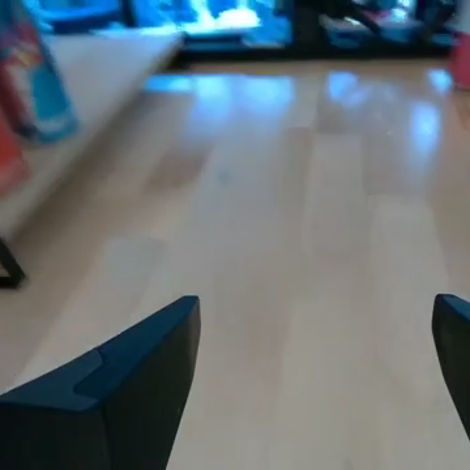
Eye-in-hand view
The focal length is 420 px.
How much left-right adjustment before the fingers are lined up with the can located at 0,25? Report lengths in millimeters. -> From here, 184 mm left.
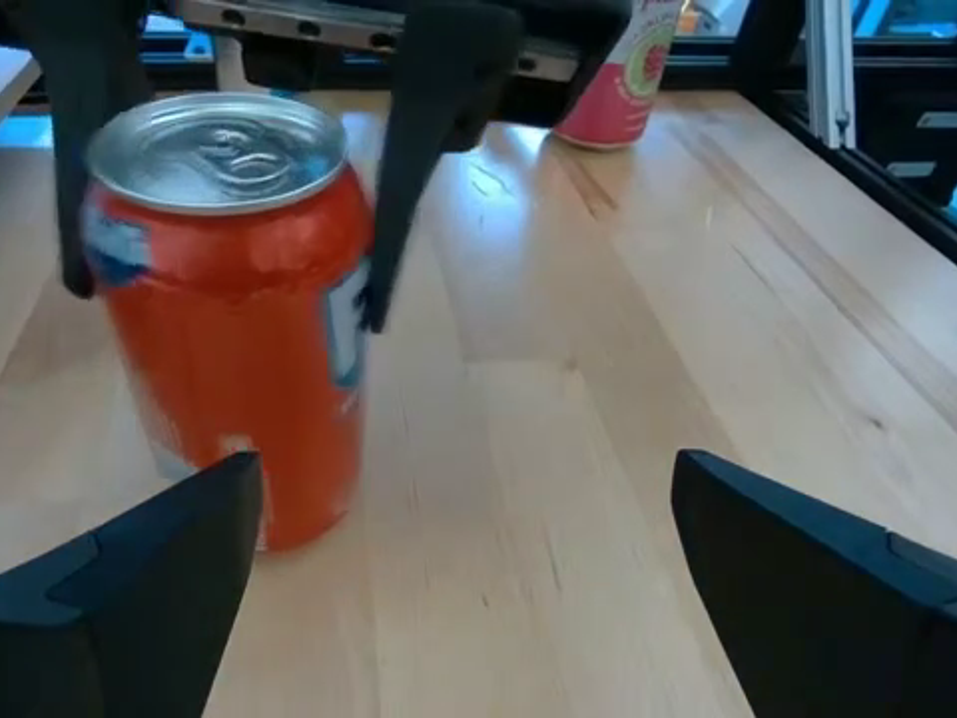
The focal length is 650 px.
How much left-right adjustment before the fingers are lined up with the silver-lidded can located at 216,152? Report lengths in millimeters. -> From here, 49 mm left.
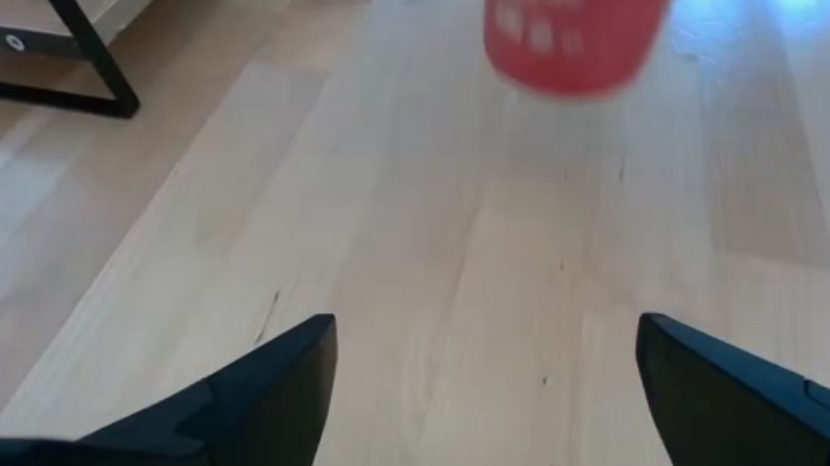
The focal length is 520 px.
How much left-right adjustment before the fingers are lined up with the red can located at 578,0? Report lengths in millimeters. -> From here, 32 mm right.
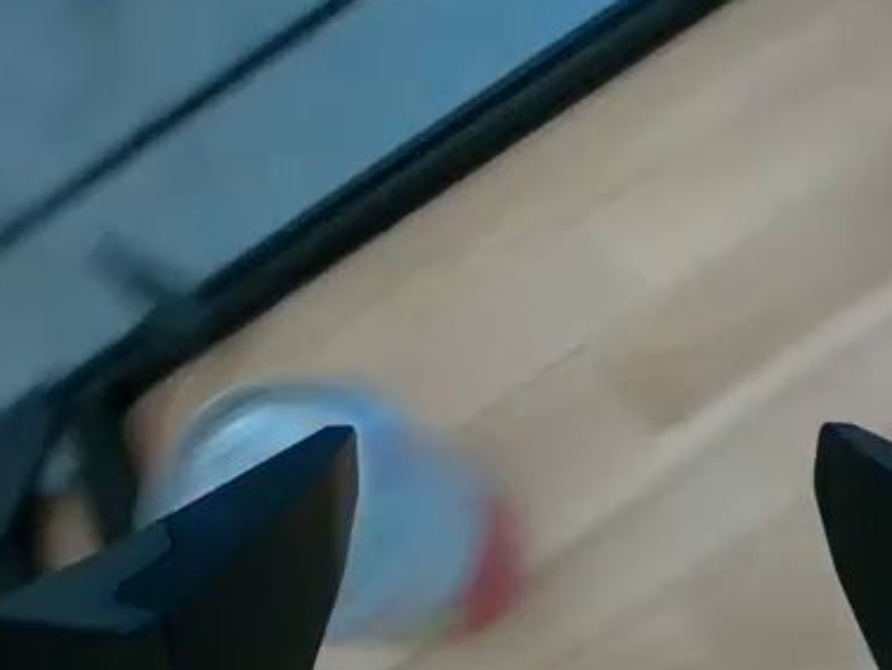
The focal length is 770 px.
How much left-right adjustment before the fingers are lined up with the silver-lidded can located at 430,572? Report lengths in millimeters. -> From here, 27 mm left.
